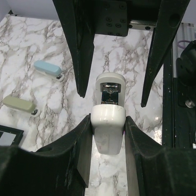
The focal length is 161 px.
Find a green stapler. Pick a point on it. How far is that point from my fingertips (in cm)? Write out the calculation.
Where the fingertips would meet: at (109, 120), depth ≈ 14.9 cm
Green stapler: at (19, 104), depth ≈ 43.7 cm
Ahead = object depth - fingertip depth = 43.7 - 14.9 = 28.8 cm
Right of the fingertips ≈ -25.9 cm
Down from the fingertips ≈ -0.6 cm
Distance = sqrt(ahead^2 + right^2 + down^2) = sqrt(28.8^2 + (-25.9)^2 + (-0.6)^2) = 38.7 cm
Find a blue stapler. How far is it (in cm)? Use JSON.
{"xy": [47, 69], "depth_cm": 50.1}
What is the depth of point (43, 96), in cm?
50.4
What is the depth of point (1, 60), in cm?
57.8
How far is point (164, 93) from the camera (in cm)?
51.8
